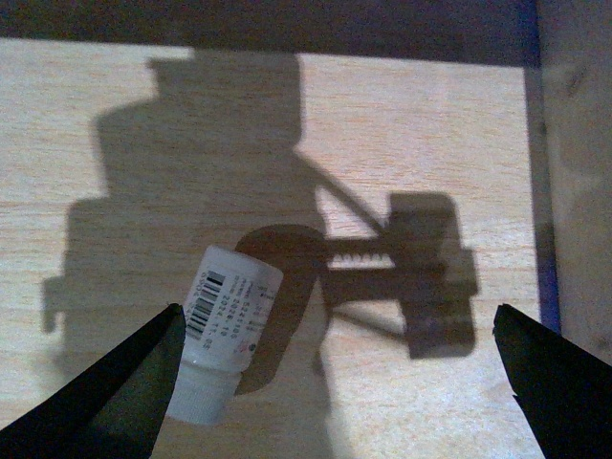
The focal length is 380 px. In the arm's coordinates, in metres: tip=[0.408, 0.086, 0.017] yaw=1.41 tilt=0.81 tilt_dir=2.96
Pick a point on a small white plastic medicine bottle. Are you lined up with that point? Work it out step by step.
Small white plastic medicine bottle: at (227, 330)
Where the gripper would land if it went straight down: (321, 328)
Gap right in the image ≈ -0.033 m
Gap up in the image ≈ -0.002 m
Image right, in the arm's axes = (cos(yaw), sin(yaw)) = (cos(1.41), sin(1.41)) = (0.160, 0.987)
Image up, in the arm's axes = (-sin(yaw), cos(yaw)) = (-0.987, 0.160)
Move = gap right × image right + gap up × image up = -0.033 × (0.160, 0.987) + (-0.002) × (-0.987, 0.160) = (-0.003, -0.033) m
Target = tip + move = (0.408, 0.086) + (-0.003, -0.033) = (0.405, 0.053) m
Length of the move = √((-0.003)² + (-0.033)²) = 0.033 m
Lined up (within 0.02 m)? 0.033 ≥ 0.02, so no
